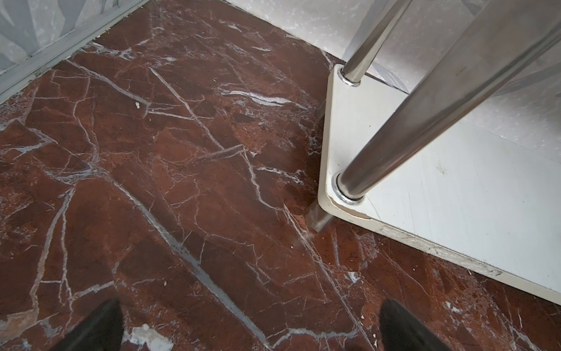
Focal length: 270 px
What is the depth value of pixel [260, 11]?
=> about 0.500 meters
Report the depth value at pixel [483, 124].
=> about 0.566 meters
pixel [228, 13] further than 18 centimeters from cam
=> yes
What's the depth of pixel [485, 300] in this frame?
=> about 0.324 meters
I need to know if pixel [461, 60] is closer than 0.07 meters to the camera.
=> no
